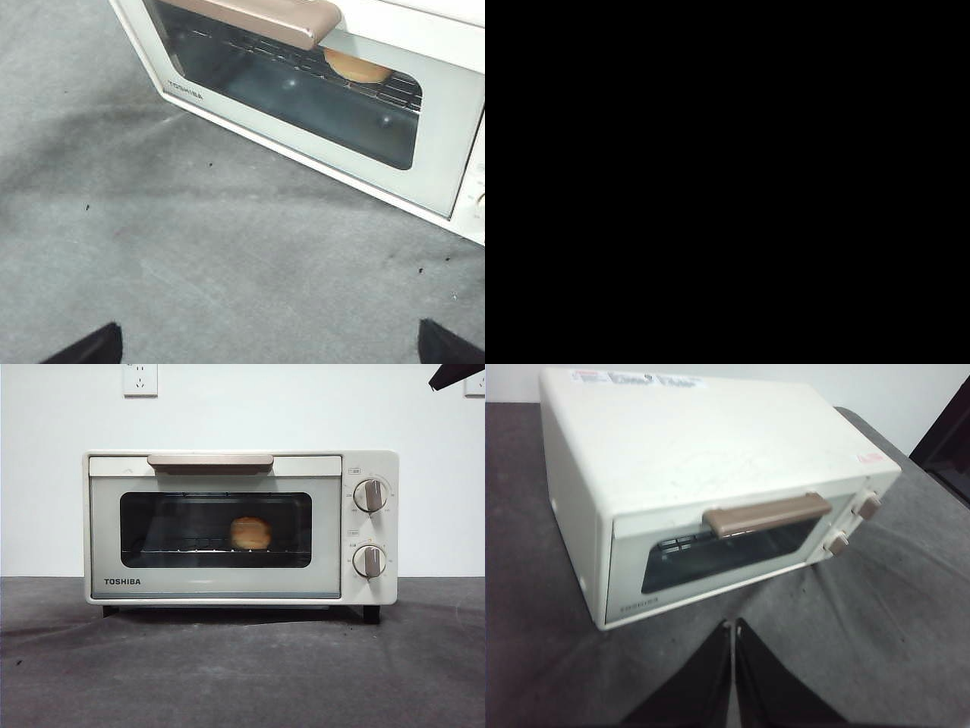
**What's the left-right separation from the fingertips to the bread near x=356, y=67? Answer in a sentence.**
Compared with the fingertips, the bread near x=356, y=67 sits off to the side by 58 millimetres to the right.

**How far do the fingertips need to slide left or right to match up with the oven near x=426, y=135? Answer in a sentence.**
For the fingers to line up with the oven near x=426, y=135, the hand should shift 93 millimetres to the right.

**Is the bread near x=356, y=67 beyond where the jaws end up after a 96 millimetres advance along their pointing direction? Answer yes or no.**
yes

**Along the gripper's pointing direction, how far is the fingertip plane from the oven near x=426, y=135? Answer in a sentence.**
The oven near x=426, y=135 lies ahead of the gripper tips, along the gripper axis, by 175 millimetres.

